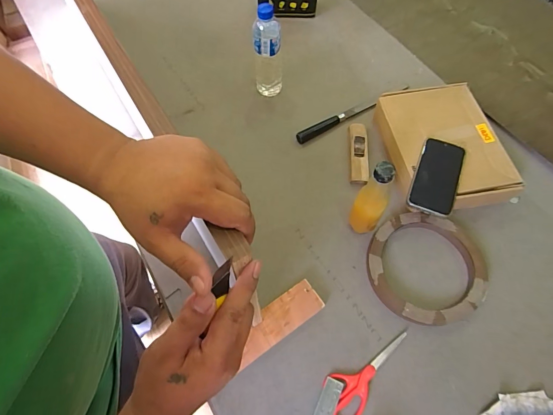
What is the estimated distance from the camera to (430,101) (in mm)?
693

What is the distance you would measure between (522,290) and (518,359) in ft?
0.41

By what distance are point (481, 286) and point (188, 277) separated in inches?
21.24

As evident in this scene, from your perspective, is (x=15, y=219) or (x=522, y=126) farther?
(x=522, y=126)

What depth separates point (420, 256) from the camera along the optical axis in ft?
2.08

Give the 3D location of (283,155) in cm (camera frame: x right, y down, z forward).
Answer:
(1.5, -11.3, 72.6)

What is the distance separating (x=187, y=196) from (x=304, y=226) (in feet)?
1.40

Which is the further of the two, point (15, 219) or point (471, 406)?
point (471, 406)

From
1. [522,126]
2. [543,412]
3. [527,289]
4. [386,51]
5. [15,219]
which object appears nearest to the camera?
[15,219]

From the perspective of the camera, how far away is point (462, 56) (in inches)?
33.35

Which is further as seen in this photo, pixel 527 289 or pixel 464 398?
pixel 527 289

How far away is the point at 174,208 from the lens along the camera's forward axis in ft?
0.81

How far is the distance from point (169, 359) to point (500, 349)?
1.826 feet

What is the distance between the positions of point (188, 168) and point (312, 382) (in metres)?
0.44

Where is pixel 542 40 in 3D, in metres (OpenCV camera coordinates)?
(0.696, -0.437, 0.869)

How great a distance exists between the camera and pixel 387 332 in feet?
1.86

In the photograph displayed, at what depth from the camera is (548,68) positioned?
2.717 ft

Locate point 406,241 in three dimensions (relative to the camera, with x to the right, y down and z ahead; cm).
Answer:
(25.2, 6.6, 64.3)

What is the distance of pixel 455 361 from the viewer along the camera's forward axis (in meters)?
0.54

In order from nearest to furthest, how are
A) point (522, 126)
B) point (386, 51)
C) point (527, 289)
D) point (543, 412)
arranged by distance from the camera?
point (543, 412) < point (527, 289) < point (522, 126) < point (386, 51)

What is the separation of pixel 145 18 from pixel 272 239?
2.511ft

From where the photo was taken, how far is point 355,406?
20.37 inches

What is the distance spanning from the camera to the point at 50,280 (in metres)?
0.24
